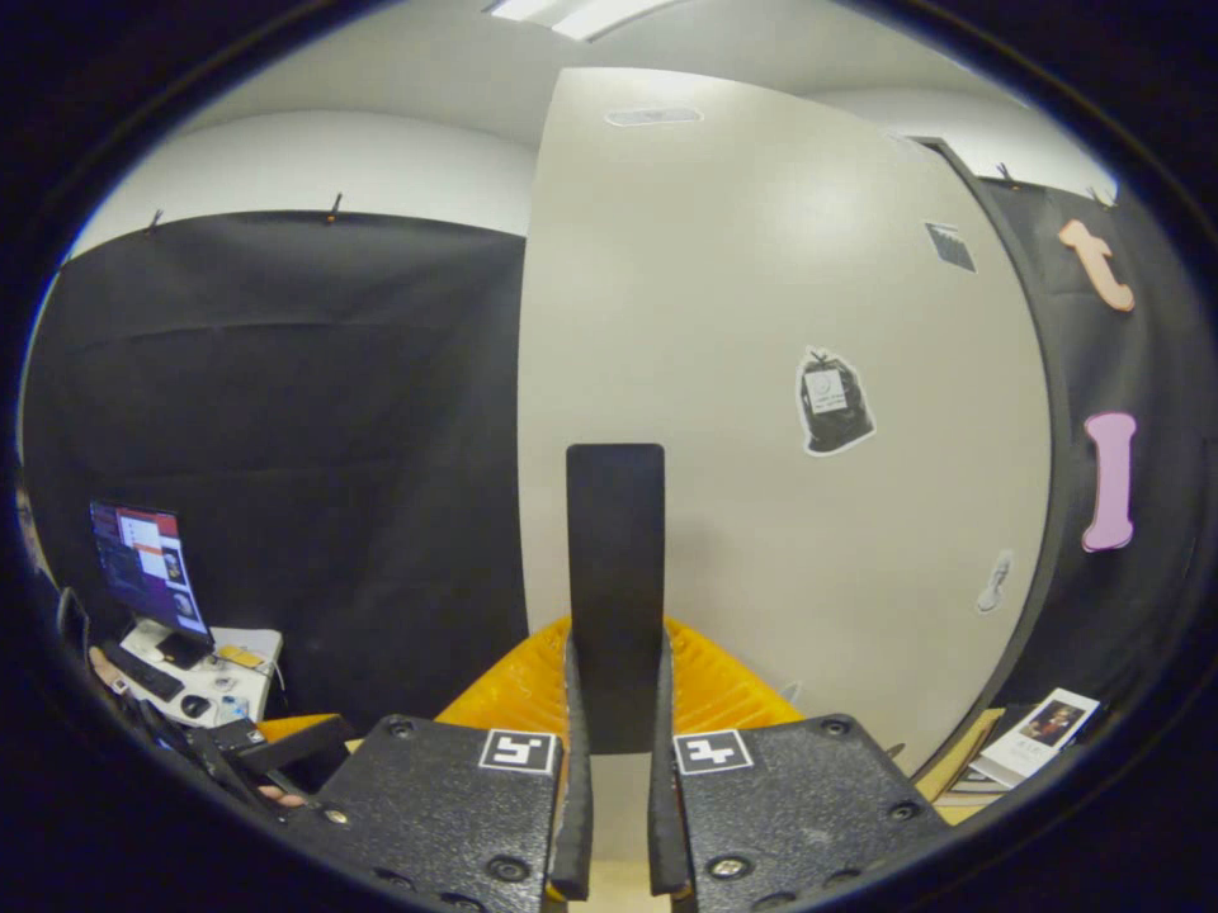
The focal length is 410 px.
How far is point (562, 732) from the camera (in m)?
0.071
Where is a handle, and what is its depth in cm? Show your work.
Position in the image: (615, 572)
Edge pixels: (571, 599), (662, 598)
Size in pixels = √((662 − 571)² + (599 − 598)²) = 91 px
Actual size ≈ 2.8 cm
Depth = focal length × actual size ÷ size in pixels = 410 × 2.8 ÷ 91 = 12.6 cm
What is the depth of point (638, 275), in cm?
17.5
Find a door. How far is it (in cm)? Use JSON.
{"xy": [766, 316], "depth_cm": 16.6}
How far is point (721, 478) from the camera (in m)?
0.176
